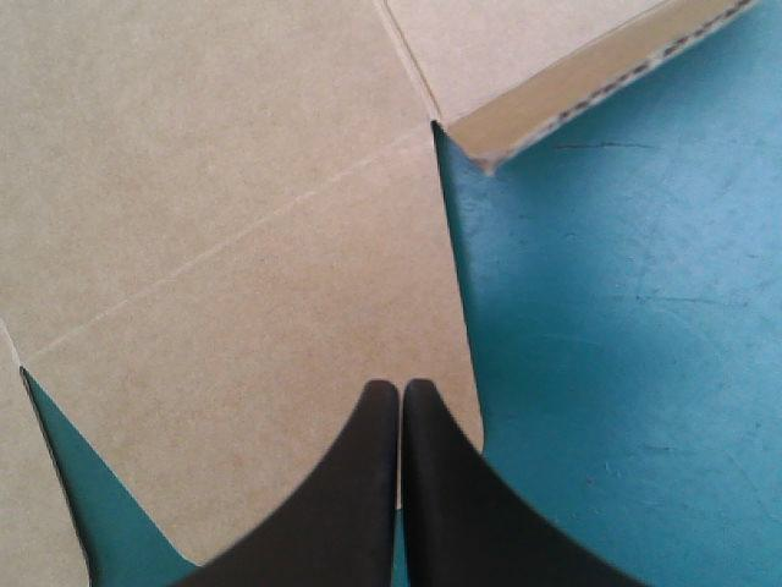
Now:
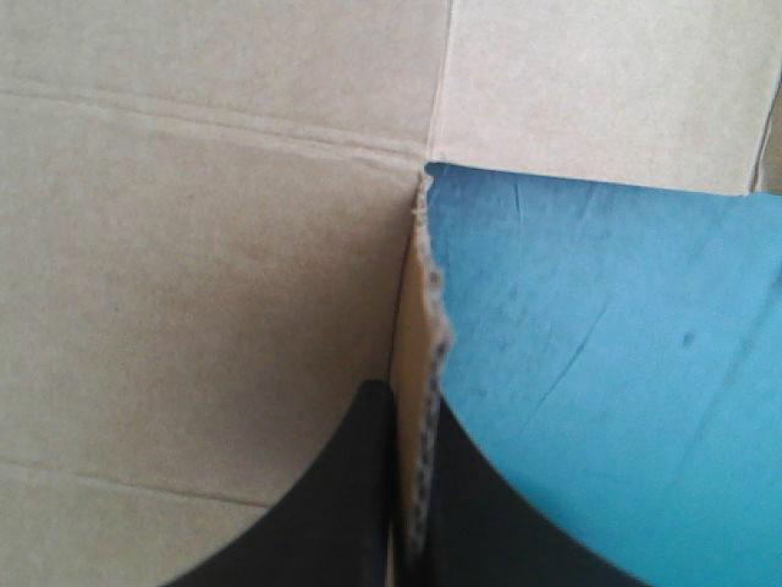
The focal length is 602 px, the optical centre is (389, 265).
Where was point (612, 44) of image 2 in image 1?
out of view
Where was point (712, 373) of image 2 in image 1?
out of view
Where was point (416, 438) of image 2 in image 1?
on the gripper
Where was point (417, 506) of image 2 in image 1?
on the gripper
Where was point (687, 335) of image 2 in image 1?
out of view
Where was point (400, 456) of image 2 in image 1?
on the gripper
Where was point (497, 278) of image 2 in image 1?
out of view
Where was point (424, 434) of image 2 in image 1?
on the gripper
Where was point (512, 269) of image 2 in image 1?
out of view
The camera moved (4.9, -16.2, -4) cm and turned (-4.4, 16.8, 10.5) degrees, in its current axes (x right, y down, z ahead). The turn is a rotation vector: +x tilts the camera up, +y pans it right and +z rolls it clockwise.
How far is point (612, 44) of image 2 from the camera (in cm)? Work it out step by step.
Same point in image 1: out of view, so can't triangulate
Depth ≈ 17.9 cm
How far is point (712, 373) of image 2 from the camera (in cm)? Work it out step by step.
Same point in image 1: out of view, so can't triangulate
Depth ≈ 21.3 cm
